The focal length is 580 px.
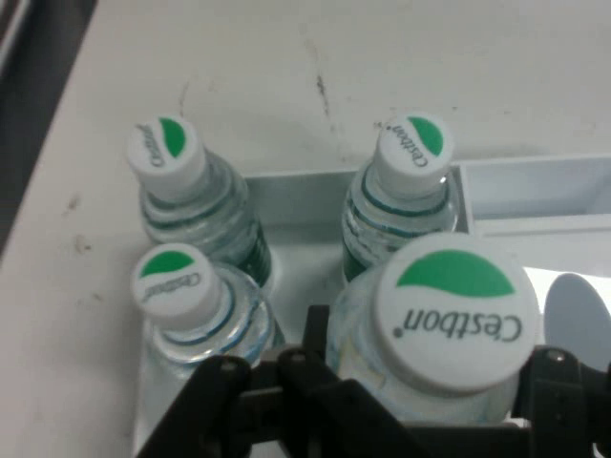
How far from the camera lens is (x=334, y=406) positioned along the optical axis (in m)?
0.105

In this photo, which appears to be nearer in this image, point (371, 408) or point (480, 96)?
point (371, 408)

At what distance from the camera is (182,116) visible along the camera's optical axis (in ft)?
1.620

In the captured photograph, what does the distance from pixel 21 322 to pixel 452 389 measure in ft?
1.291

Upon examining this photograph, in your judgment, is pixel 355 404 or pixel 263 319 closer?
pixel 355 404

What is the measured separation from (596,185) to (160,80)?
35.9cm

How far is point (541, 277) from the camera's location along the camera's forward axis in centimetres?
34.1

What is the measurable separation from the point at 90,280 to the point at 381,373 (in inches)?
14.01

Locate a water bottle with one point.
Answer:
(449,315)

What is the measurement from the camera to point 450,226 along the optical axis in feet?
0.950

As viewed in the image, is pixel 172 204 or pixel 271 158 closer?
pixel 172 204

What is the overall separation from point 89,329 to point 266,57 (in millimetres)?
272

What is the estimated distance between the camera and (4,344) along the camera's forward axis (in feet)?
1.389

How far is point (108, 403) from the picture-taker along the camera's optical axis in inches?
15.81

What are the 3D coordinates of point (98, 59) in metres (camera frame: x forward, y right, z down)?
(0.526, -0.187, -0.153)

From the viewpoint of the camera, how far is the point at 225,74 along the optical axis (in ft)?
1.668

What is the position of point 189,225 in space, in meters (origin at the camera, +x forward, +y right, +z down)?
(0.285, -0.057, -0.001)

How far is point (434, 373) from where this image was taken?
0.392 ft
